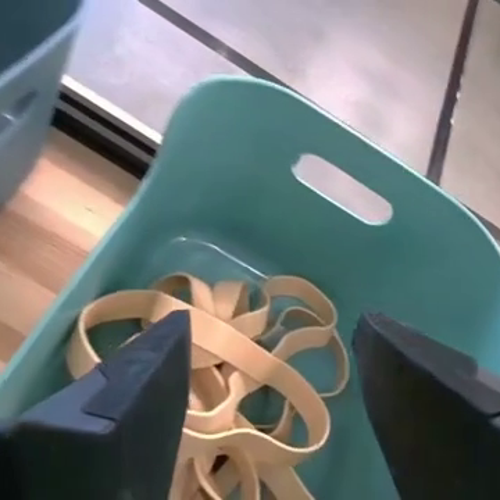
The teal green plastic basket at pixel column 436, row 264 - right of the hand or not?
Yep.

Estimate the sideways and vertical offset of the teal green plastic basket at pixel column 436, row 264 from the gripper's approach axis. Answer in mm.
97 mm right, then 36 mm down.

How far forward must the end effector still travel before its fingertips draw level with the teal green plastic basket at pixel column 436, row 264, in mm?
~129 mm.

